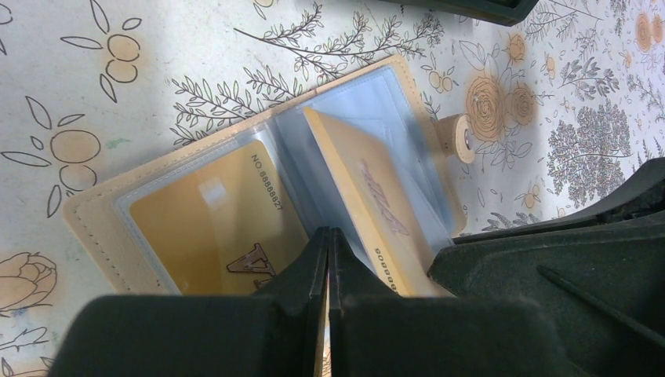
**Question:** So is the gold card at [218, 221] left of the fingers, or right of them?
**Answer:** For the gold card at [218, 221], it's left.

